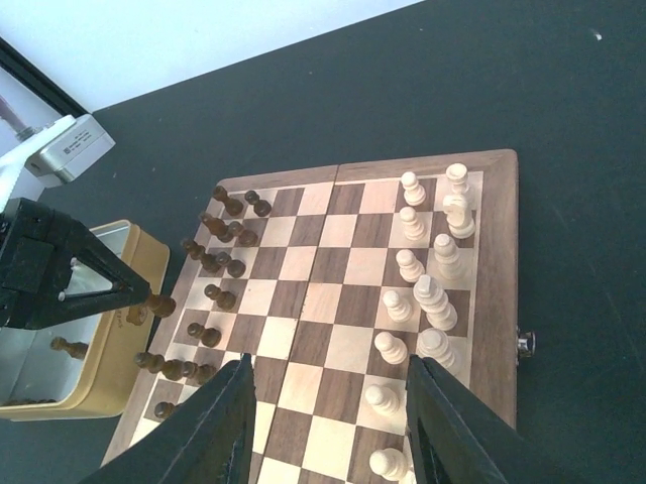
(1) Quick one: fingertip distance to the pale chessmen near (431, 296)? Give it in inches. Roughly is fine.
Solution: 5
(2) To center the gripper on the board near (308, 315), go left or right?
Solution: left
(3) Along the direction of approach, how far does the board near (308, 315) lie ahead of the tips? Give it in inches. Roughly is fine.
Solution: 7
